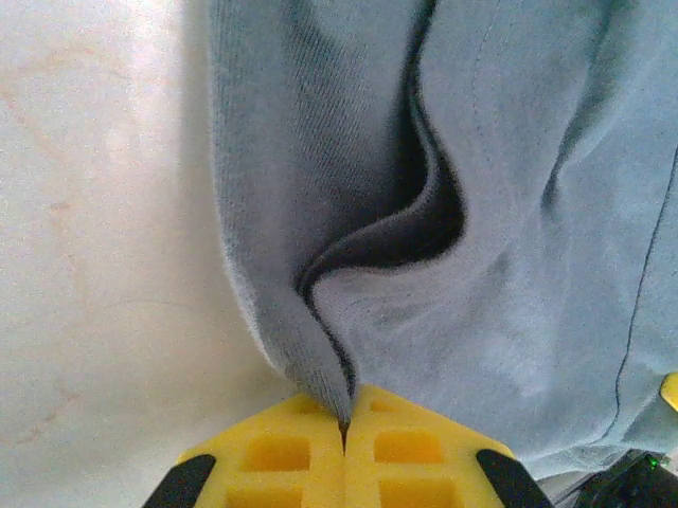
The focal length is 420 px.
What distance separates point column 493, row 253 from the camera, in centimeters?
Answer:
10.1 cm
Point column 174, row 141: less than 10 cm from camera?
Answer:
yes
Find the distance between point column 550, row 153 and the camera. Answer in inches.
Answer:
4.4 in
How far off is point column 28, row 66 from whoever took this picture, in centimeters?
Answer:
5.4 cm
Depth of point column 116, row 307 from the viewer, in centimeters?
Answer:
7.1 cm
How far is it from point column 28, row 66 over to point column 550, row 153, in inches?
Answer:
4.5 in
